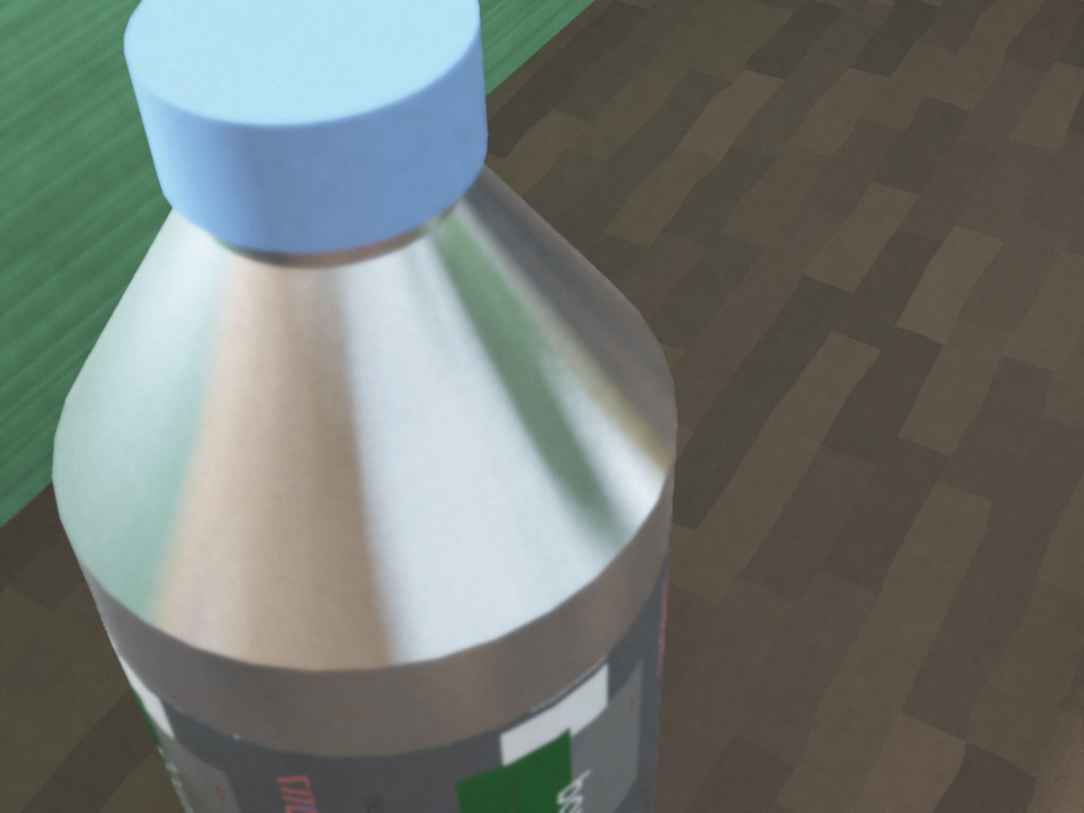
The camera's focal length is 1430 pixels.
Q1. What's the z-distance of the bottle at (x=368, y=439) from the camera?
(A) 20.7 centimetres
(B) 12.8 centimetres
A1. B

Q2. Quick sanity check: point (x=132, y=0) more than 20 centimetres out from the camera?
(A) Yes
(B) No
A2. A

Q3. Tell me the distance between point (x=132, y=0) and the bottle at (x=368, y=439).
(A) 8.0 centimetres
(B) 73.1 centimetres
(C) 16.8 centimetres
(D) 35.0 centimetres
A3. C

